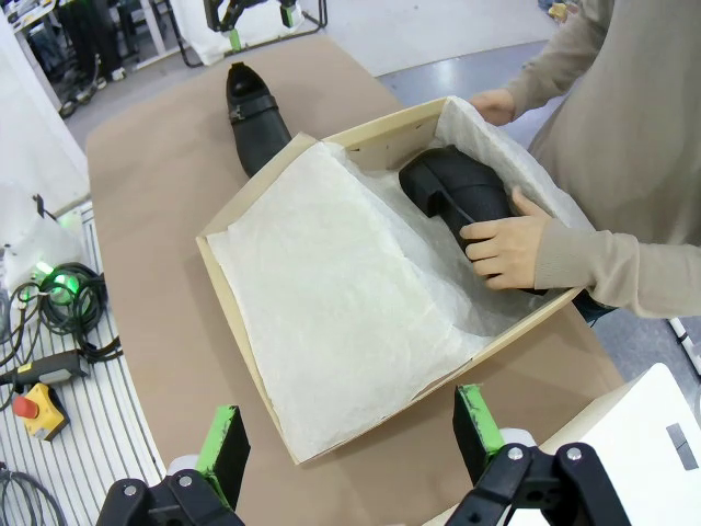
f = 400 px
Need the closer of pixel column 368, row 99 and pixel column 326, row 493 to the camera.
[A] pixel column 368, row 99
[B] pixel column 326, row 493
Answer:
[B]
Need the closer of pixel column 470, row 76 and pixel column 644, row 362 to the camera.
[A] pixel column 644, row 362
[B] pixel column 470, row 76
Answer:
[A]
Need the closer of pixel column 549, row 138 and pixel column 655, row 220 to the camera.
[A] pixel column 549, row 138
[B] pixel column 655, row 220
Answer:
[B]
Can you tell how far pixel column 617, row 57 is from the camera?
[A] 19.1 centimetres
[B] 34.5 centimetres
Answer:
[B]
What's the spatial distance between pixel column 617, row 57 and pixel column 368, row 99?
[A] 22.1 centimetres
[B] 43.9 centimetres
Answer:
[B]
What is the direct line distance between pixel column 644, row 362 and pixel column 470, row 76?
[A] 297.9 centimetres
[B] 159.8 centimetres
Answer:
[B]
